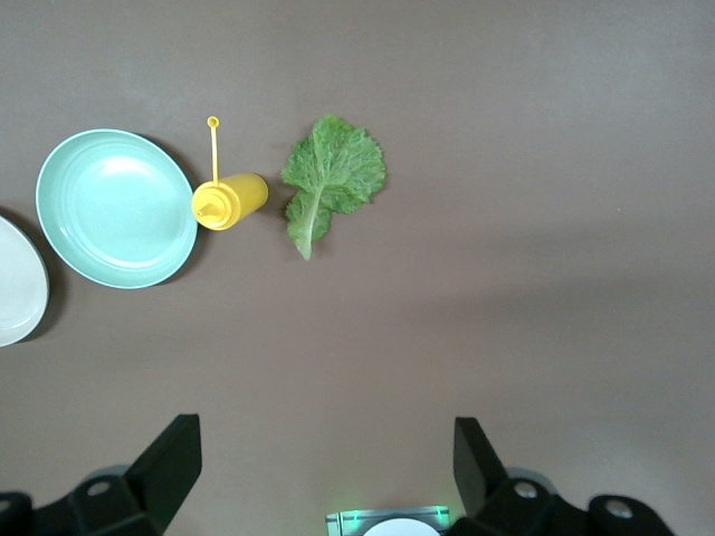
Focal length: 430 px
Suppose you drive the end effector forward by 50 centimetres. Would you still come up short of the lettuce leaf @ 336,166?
No.
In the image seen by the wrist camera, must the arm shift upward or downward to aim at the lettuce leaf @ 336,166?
Up.
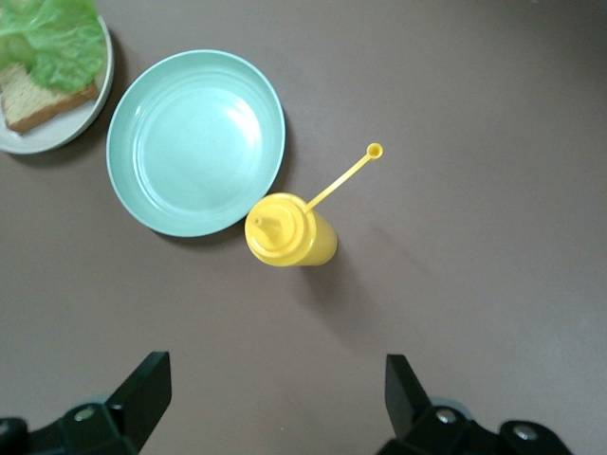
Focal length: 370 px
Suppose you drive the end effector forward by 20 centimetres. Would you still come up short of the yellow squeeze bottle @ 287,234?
No.
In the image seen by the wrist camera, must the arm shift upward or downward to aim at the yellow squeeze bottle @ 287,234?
Up.
